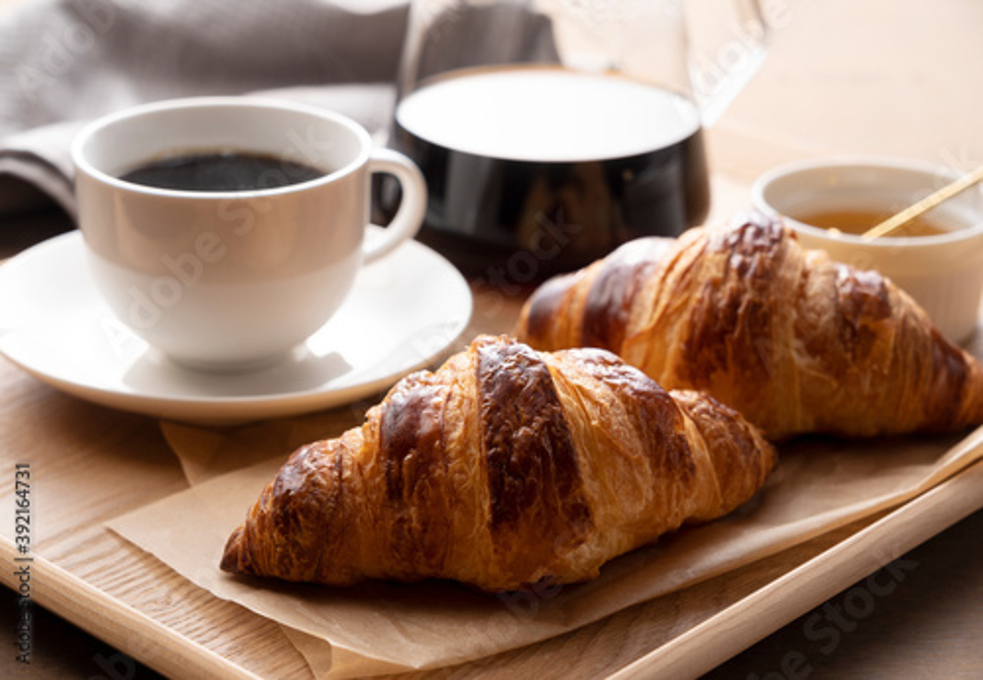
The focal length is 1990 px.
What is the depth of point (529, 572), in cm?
49.1
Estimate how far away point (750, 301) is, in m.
0.552
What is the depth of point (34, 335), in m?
0.591
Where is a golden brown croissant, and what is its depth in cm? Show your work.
Position in the image: (502, 474)
Endpoints: (231, 537), (753, 431)
Size in pixels = sqrt((753 - 231)^2 + (537 - 431)^2) = 533 px
Real size ≈ 13.3 cm
Distance from the camera = focal length * real size / size in pixels = 1990 * 13.3 / 533 = 49.7 cm
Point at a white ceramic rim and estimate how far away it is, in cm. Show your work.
Position in the image: (217, 103)
Endpoints: (71, 146), (370, 138)
Size in pixels = sqrt((370 - 71)^2 + (146 - 138)^2) = 299 px
Real size ≈ 9.2 cm
Distance from the camera = focal length * real size / size in pixels = 1990 * 9.2 / 299 = 61.2 cm
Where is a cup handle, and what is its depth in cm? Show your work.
Position in the image: (405, 207)
Endpoints: (390, 252), (402, 154)
Size in pixels = sqrt((402 - 390)^2 + (252 - 154)^2) = 99 px
Real size ≈ 3.1 cm
Distance from the camera = focal length * real size / size in pixels = 1990 * 3.1 / 99 = 62.3 cm
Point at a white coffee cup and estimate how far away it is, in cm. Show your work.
Position in the image: (234, 234)
Endpoints: (85, 238), (423, 211)
Size in pixels = sqrt((423 - 85)^2 + (238 - 211)^2) = 339 px
Real size ≈ 9.8 cm
Distance from the camera = focal length * real size / size in pixels = 1990 * 9.8 / 339 = 57.5 cm
